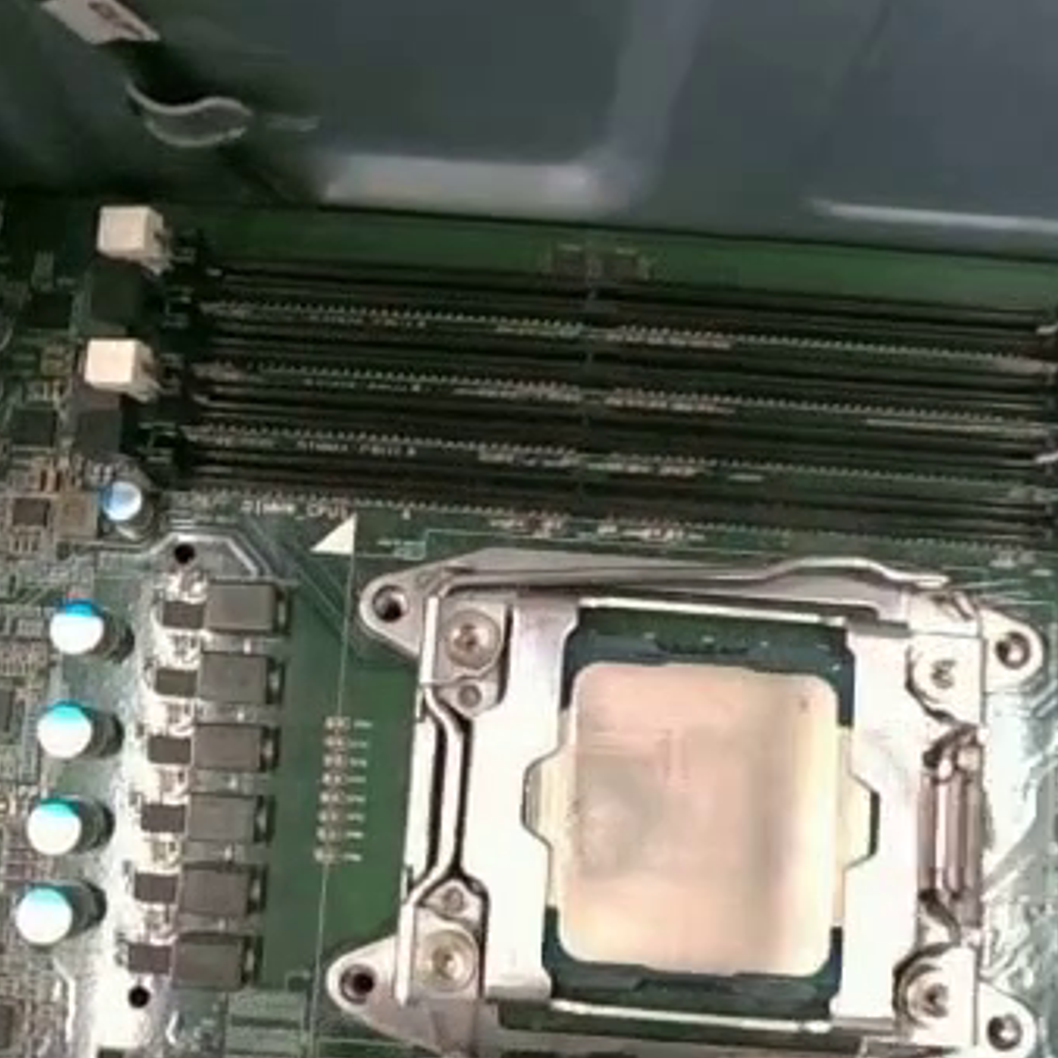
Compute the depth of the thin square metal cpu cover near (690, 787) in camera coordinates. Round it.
18 centimeters.
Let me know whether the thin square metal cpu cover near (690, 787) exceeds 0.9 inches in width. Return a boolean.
True
